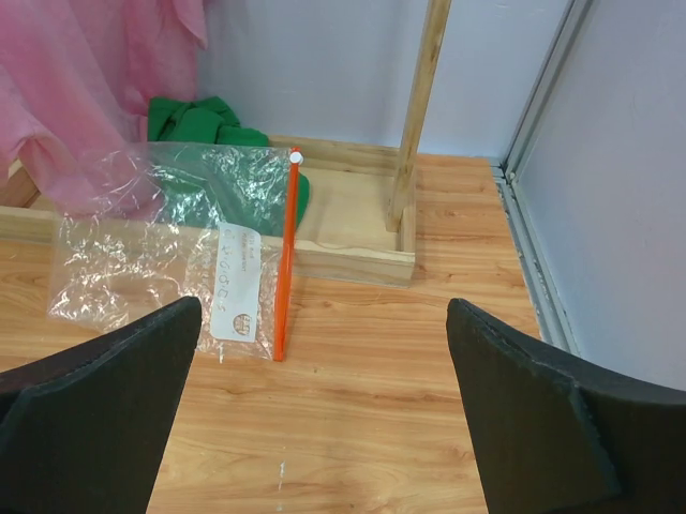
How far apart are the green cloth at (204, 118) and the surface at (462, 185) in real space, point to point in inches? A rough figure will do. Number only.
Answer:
17
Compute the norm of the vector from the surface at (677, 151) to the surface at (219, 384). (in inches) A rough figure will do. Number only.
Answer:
20
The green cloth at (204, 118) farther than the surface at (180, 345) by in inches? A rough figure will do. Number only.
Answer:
19
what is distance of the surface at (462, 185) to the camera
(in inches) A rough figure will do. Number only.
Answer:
27
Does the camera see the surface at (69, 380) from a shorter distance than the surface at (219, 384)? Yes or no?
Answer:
Yes.
